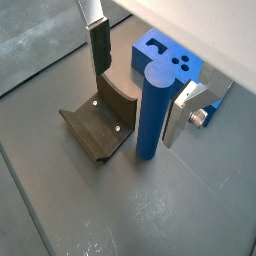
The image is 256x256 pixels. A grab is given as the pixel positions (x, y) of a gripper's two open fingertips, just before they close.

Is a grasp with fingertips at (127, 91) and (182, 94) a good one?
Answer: Yes

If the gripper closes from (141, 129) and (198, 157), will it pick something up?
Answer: No

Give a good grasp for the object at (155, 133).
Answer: [[135, 89], [177, 101]]

